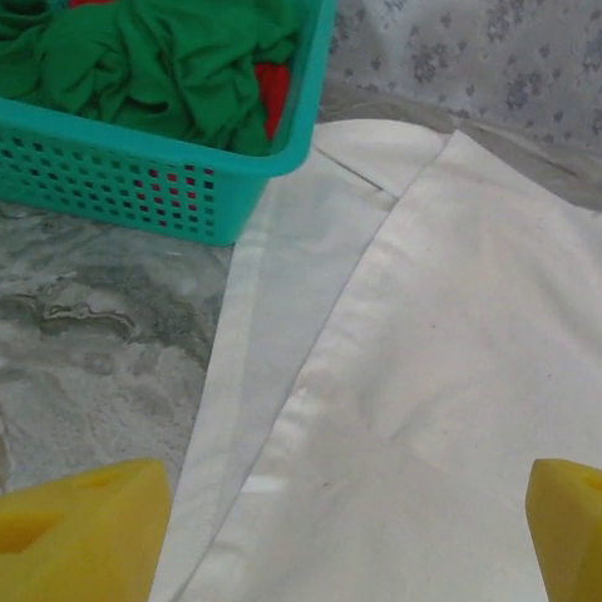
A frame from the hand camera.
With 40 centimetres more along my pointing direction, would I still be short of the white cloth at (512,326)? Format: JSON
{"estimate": false}

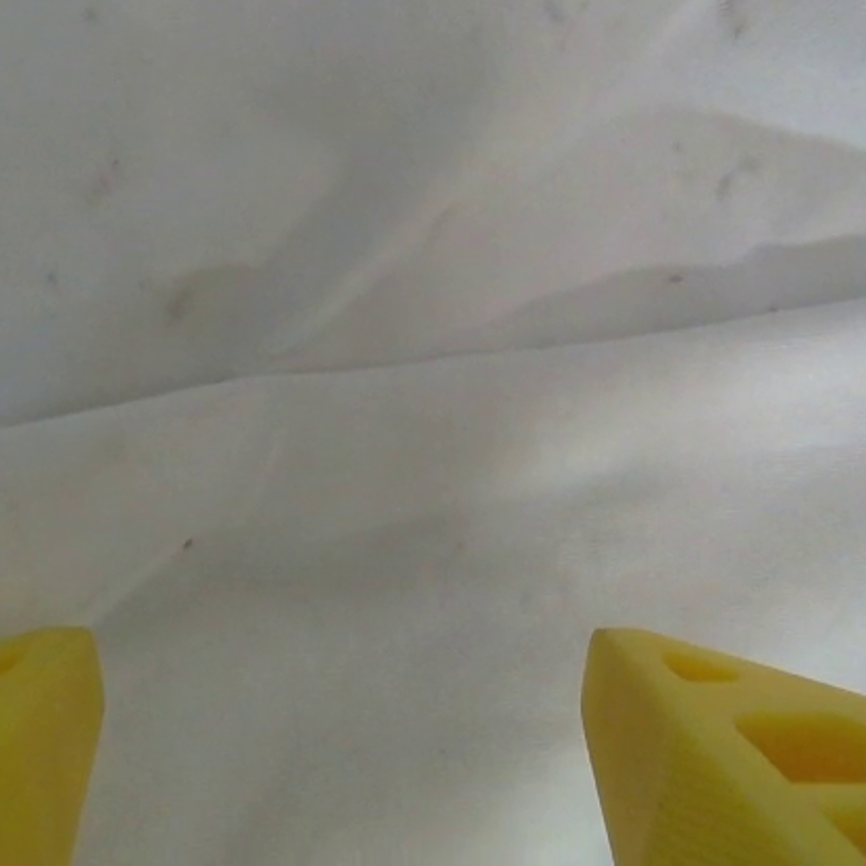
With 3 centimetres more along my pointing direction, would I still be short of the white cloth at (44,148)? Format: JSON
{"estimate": true}

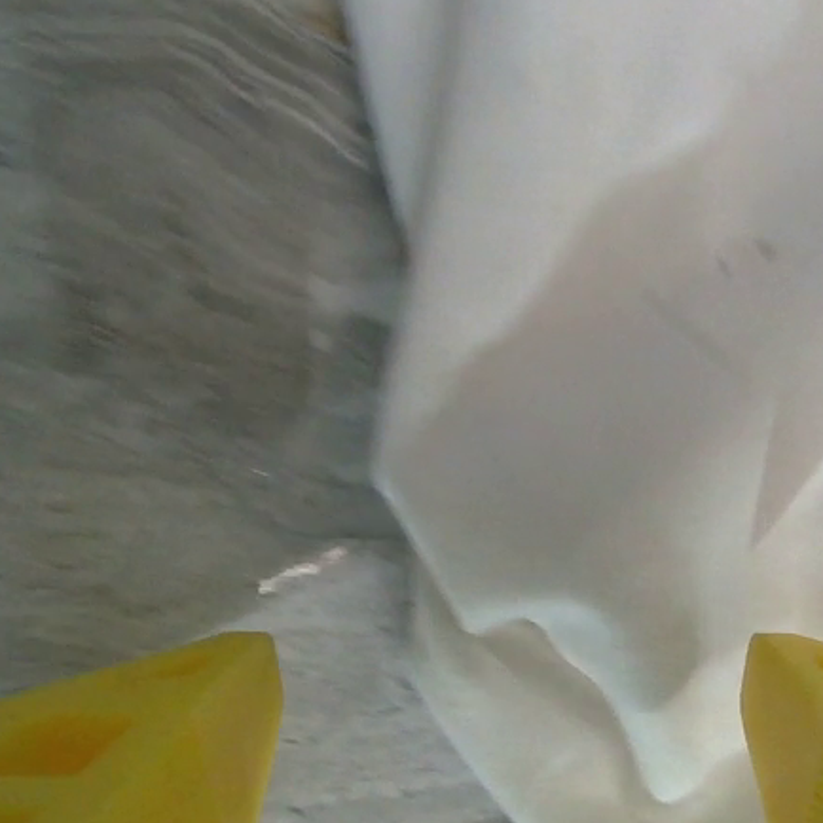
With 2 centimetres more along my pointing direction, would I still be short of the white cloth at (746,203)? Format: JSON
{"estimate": true}

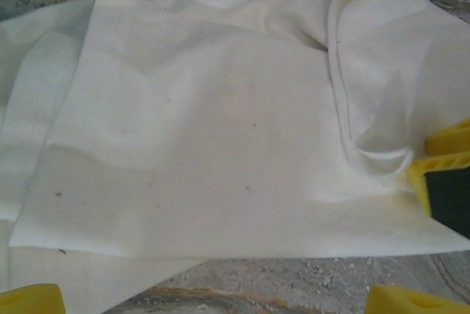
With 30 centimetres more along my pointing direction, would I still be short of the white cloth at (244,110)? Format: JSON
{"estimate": false}

